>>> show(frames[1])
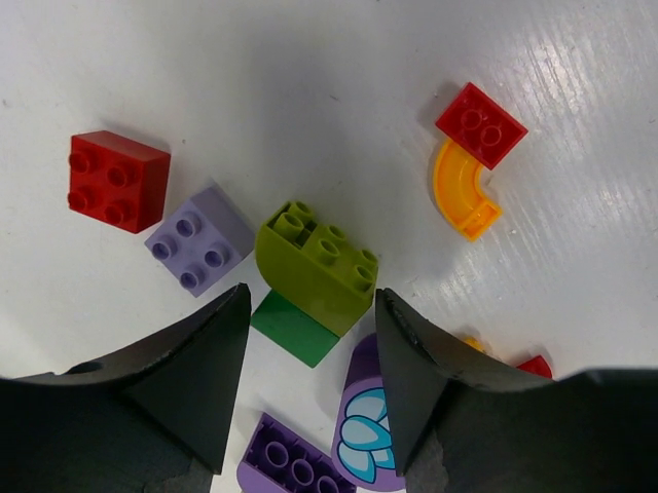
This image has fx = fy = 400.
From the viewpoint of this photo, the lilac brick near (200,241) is 0.158 metres away.
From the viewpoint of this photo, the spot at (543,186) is 0.144 metres away.
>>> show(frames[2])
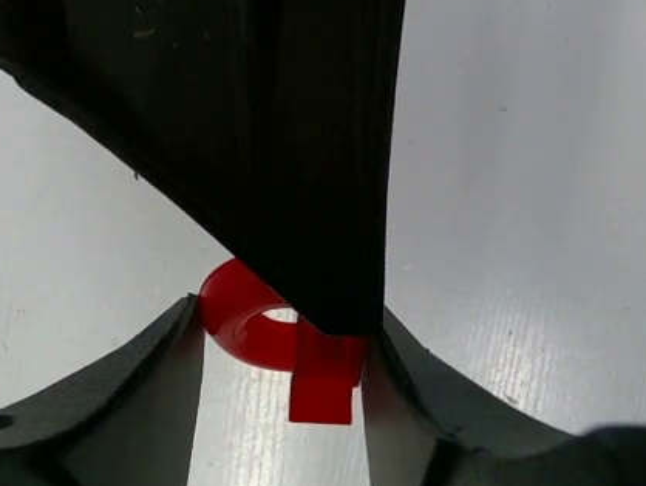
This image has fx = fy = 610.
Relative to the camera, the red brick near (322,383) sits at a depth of 0.140 metres.
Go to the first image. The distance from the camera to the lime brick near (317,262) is 0.138 metres.
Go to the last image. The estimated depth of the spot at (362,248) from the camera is 0.115 metres.
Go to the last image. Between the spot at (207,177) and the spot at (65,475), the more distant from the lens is the spot at (207,177).
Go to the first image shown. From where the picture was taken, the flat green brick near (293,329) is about 0.148 metres away.
